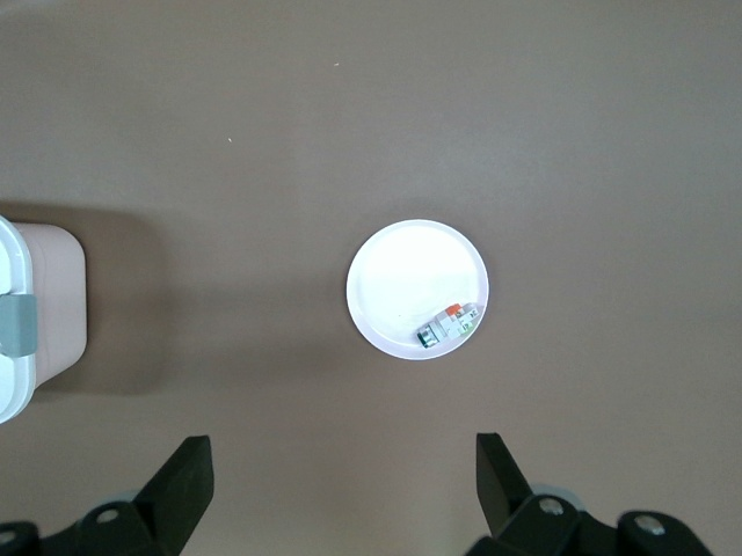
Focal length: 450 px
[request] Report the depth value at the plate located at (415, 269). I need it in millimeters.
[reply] 593 mm
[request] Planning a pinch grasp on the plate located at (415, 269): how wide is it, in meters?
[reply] 0.185 m
